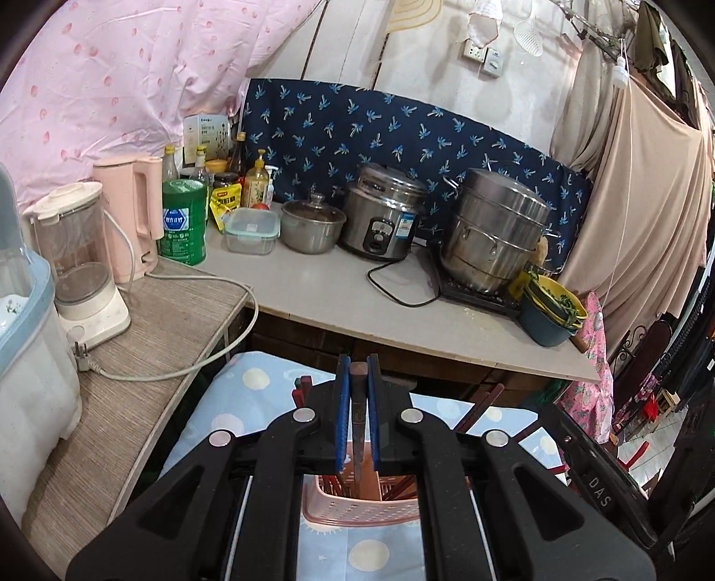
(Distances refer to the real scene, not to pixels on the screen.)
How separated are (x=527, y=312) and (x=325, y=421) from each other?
81.3 centimetres

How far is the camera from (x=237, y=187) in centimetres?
74.1

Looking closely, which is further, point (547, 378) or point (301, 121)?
point (301, 121)

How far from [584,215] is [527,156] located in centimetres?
35.9

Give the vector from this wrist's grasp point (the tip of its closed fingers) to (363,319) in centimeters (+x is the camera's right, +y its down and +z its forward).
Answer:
(1.0, 2.7, 44.6)

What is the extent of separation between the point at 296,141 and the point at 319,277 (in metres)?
0.596

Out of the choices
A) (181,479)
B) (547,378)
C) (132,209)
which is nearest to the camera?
(181,479)

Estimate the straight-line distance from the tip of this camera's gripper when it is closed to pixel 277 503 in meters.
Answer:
0.090

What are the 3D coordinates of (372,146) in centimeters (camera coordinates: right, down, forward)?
(5.0, -51.1, 88.5)

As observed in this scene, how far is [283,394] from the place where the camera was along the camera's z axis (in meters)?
0.411

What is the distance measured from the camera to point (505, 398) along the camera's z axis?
81.1 centimetres

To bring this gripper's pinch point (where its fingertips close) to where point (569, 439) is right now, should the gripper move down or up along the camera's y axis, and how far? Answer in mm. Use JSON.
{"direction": "down", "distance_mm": 66}

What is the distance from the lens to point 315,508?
220 millimetres

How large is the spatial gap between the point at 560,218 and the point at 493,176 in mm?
507

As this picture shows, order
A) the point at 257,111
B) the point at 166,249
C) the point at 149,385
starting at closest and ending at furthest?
the point at 149,385 < the point at 166,249 < the point at 257,111

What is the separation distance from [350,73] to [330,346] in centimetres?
99.0

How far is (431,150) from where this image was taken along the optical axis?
2.840ft

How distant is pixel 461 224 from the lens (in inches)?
27.46

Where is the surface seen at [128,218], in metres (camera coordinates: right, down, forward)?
(-0.417, -0.129, 0.357)

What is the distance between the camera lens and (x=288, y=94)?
797mm

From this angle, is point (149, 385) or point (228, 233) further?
point (228, 233)

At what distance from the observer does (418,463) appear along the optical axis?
6.1 cm

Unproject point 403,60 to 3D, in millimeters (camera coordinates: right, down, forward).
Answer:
(173, -888, 776)

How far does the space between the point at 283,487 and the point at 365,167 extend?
2.565 ft

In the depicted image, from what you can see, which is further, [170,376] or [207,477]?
[170,376]

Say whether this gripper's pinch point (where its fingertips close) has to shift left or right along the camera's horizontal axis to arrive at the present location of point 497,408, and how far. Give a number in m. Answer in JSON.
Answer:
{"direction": "right", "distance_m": 0.291}

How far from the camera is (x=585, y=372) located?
0.619 metres
